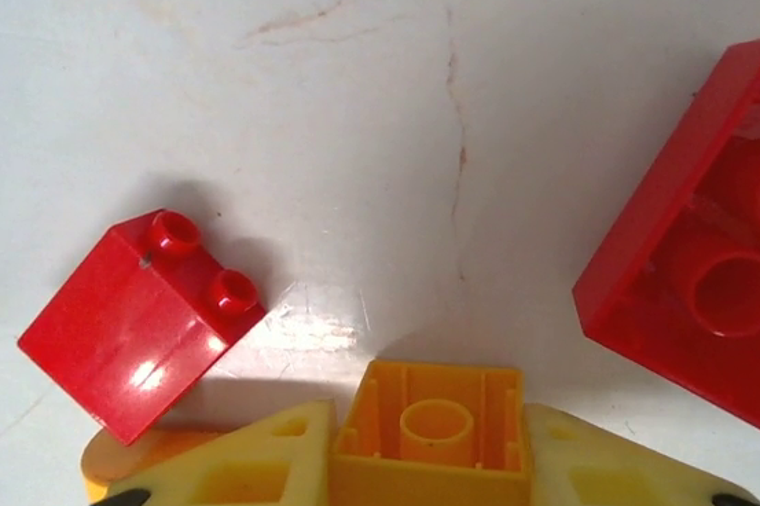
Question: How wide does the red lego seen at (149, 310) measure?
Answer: Close to 0.041m.

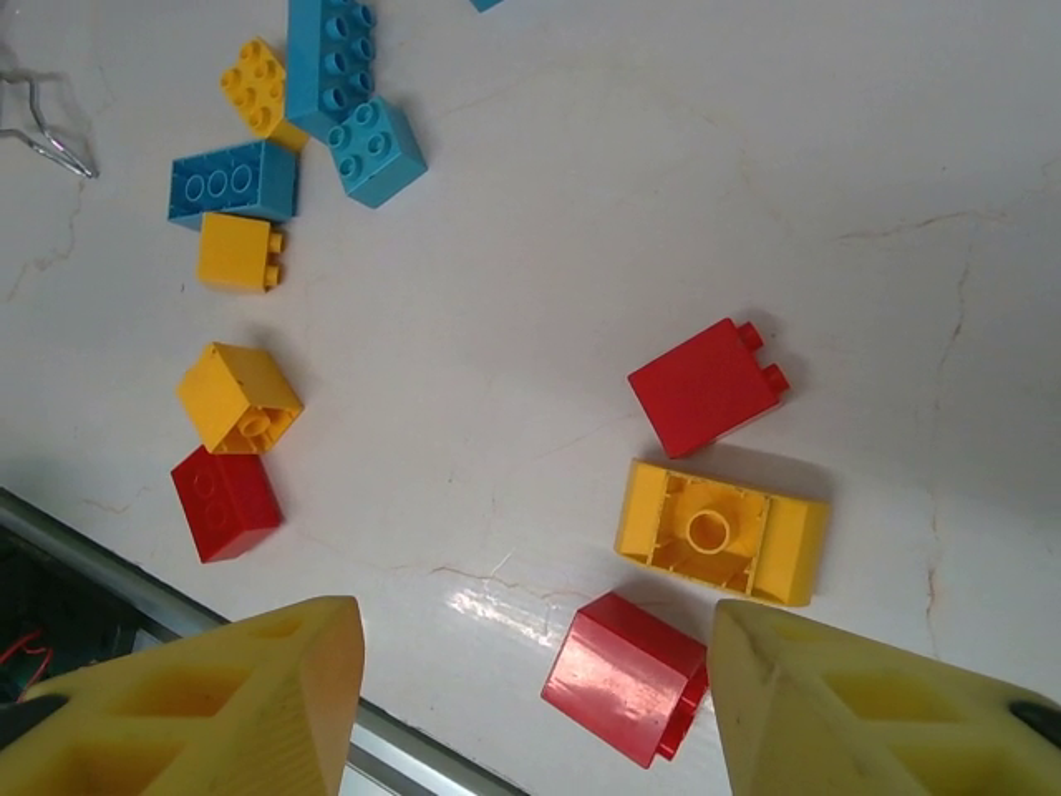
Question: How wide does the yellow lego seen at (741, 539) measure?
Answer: Close to 0.030m.

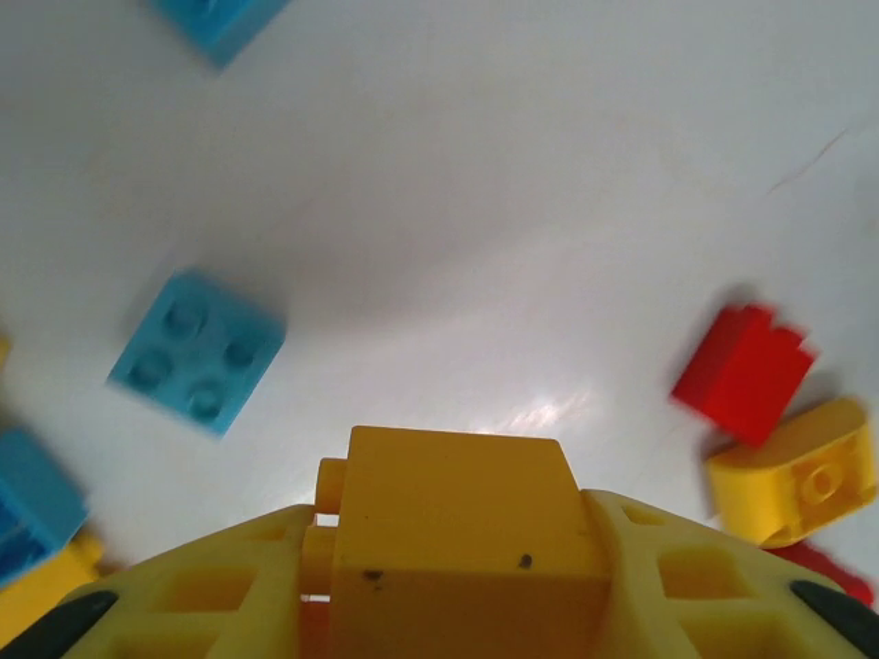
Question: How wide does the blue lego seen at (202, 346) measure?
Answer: Close to 0.031m.

